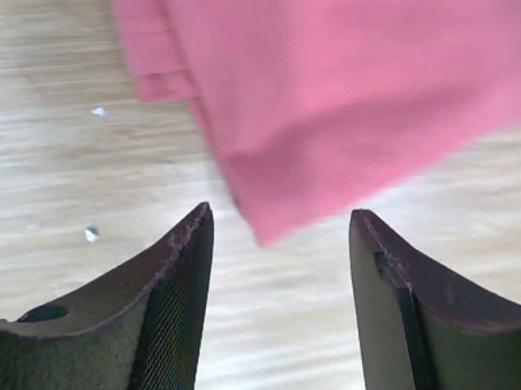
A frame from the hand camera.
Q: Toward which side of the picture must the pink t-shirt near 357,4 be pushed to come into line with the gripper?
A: Left
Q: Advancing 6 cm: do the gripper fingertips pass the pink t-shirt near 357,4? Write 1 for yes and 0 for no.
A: 0
